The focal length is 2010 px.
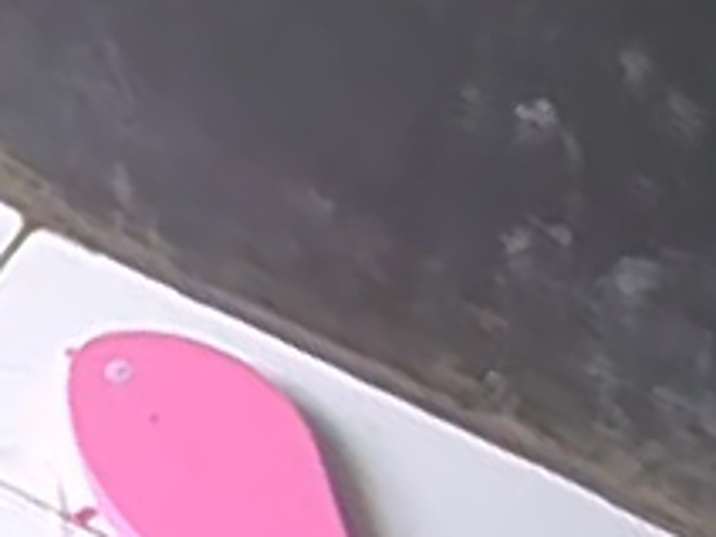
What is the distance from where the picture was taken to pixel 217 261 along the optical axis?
3.052 ft

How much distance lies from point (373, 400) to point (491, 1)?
0.778ft

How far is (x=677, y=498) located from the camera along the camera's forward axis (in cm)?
90.5

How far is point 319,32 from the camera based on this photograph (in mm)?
806

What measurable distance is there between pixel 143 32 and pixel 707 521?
32.5 centimetres

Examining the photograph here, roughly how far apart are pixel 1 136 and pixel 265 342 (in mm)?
160

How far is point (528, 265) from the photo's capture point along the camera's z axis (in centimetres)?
84.5

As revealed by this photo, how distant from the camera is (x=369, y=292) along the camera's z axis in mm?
895

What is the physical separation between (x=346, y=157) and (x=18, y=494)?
20.8 cm

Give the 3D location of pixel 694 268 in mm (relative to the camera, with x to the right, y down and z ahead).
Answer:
(130, 0, 805)

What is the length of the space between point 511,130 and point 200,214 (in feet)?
0.588

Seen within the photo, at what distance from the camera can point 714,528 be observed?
90.6 cm

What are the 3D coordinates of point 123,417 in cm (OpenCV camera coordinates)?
(-10.4, 6.6, 88.9)

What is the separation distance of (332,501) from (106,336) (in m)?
0.129

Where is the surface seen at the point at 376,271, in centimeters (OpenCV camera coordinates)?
(0.8, 0.1, 88.4)

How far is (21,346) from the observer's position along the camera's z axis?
92.9 centimetres

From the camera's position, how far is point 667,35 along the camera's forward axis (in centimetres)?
73.3

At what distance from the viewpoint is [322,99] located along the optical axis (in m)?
0.831
